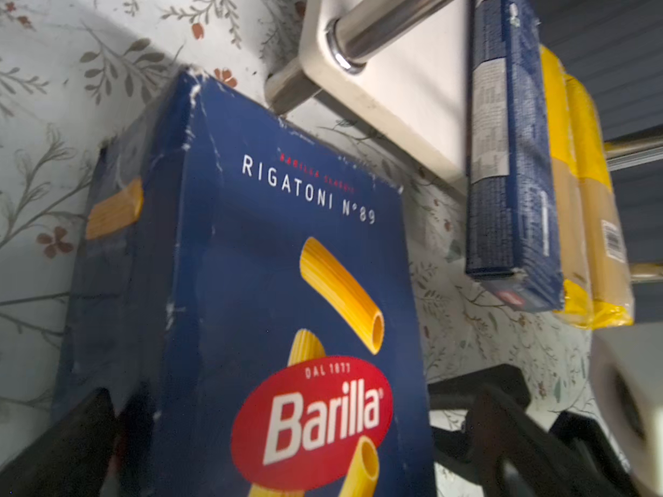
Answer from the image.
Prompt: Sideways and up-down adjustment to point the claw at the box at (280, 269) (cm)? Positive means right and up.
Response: (-0.4, 2.1)

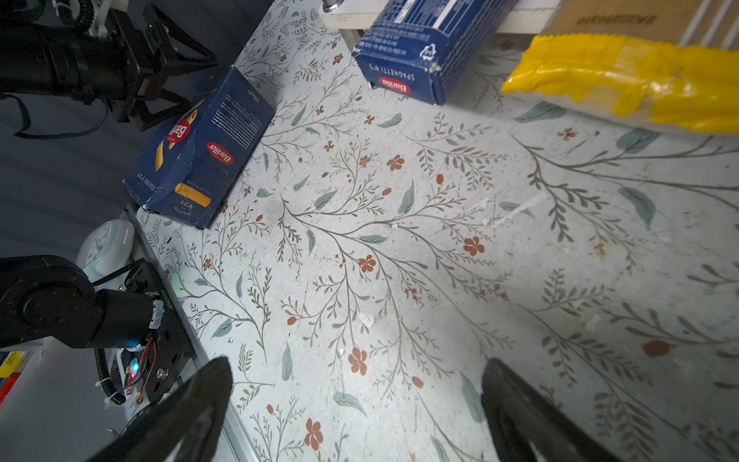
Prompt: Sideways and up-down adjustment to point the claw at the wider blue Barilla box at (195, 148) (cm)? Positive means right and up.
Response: (-19.8, 2.7)

